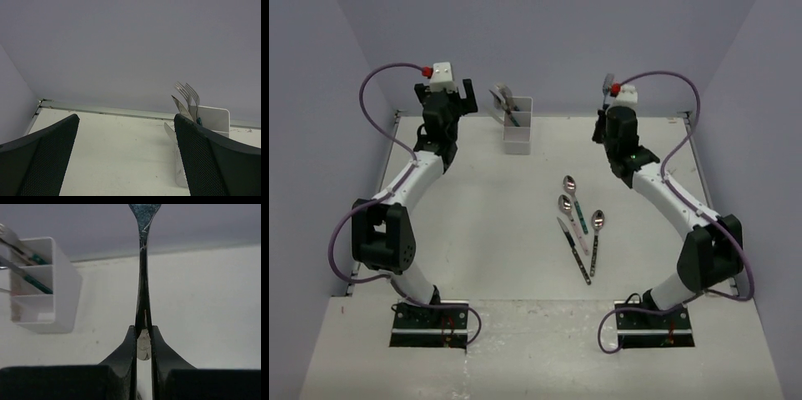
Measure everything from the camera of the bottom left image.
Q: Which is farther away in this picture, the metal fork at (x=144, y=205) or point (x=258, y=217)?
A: Point (x=258, y=217)
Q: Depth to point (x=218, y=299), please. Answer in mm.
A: ~395 millimeters
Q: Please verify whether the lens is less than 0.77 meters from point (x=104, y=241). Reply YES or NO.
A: YES
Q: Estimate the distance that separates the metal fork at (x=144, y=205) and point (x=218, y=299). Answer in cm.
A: ~33.6 centimeters
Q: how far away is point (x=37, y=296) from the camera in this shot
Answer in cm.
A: ~40.7 centimeters
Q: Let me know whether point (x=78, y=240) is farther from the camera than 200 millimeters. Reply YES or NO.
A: YES
